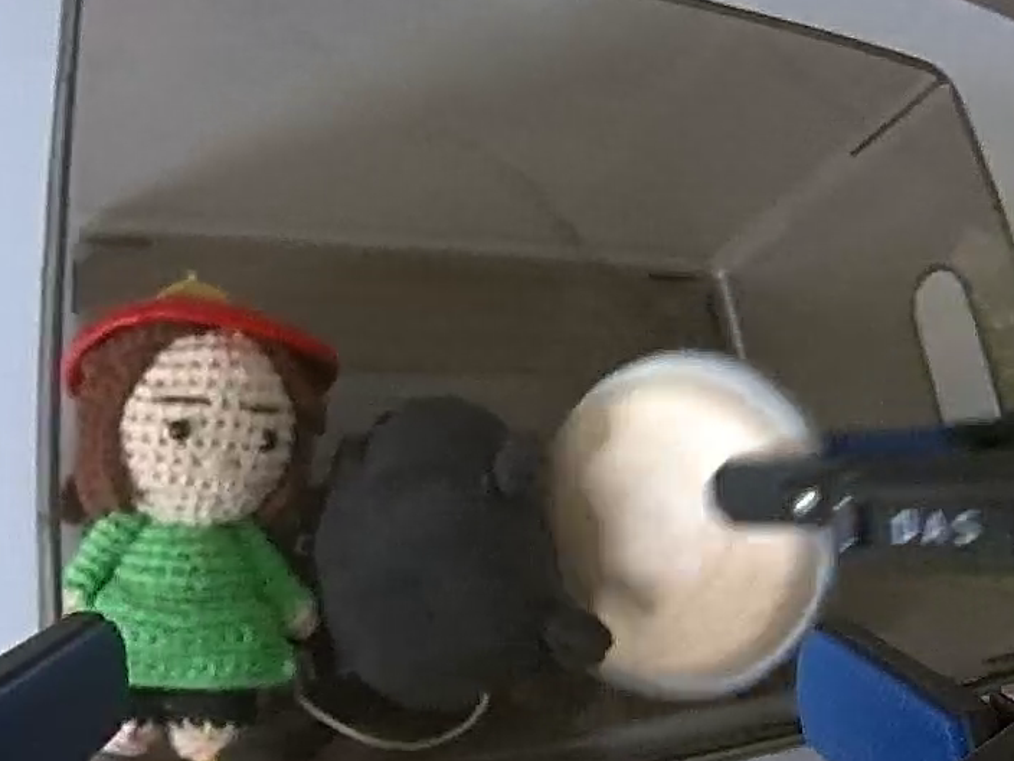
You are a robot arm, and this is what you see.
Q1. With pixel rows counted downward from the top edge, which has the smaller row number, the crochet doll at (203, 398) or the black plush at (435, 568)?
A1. the crochet doll

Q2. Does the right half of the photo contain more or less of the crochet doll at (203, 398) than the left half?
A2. less

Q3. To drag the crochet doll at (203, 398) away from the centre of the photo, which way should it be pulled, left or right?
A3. left

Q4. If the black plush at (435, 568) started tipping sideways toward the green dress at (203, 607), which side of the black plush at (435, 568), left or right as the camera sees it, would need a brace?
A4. left

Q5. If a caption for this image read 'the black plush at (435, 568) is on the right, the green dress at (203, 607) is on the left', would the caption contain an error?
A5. no

